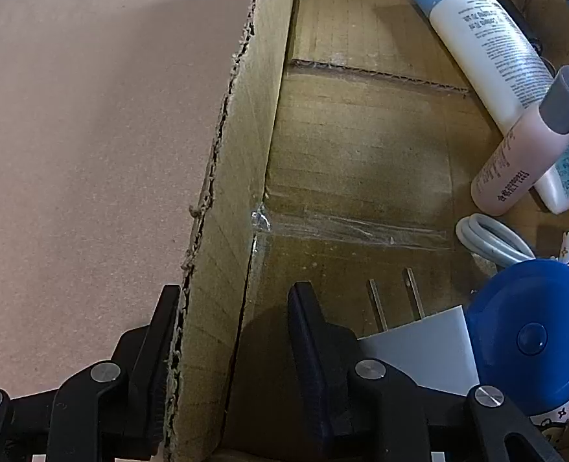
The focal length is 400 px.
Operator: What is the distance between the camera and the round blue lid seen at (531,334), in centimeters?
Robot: 10.3 centimeters.
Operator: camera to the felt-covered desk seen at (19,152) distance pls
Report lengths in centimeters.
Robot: 15.7 centimeters.
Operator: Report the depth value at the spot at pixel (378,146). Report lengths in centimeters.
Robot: Its depth is about 16.2 centimeters.
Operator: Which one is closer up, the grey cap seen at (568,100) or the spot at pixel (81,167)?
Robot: Pretty sure it's the grey cap seen at (568,100).
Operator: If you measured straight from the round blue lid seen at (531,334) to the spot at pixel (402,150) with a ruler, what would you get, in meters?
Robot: My estimate is 0.092 meters.
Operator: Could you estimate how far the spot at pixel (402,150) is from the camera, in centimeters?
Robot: The spot at pixel (402,150) sits about 16.1 centimeters away.
